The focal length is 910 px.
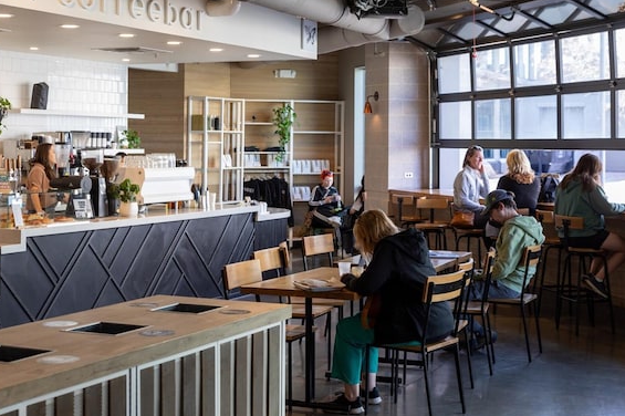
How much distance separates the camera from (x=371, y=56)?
1341 cm

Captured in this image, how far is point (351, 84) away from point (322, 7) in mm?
5926

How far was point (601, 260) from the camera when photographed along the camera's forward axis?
8990 millimetres

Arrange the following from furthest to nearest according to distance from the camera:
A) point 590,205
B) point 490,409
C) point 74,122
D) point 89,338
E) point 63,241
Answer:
point 74,122
point 590,205
point 63,241
point 490,409
point 89,338

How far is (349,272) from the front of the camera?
19.2 ft

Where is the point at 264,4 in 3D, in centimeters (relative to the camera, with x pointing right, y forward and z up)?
(-44, 833, 186)

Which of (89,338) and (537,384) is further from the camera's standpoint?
(537,384)

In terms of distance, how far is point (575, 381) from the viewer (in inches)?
257

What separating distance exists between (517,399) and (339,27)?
5.75 m

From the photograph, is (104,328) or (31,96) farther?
(31,96)

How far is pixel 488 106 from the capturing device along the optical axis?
12313mm

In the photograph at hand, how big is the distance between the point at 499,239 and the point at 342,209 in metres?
5.68

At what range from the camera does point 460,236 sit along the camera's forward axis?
1044 centimetres

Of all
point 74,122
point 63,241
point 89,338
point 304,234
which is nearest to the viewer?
point 89,338

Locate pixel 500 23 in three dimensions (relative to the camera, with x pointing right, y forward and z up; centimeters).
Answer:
(242, 1169, 237)

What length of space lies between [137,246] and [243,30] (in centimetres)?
265

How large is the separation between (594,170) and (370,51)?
544 cm

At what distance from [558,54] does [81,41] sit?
18.0ft

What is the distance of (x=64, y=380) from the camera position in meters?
2.95

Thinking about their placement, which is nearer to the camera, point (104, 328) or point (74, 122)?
point (104, 328)

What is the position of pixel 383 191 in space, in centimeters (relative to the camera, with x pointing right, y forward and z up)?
(104, 1329, 23)

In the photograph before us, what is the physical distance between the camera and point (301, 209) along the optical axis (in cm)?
1521

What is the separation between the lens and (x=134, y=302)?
4.27 m
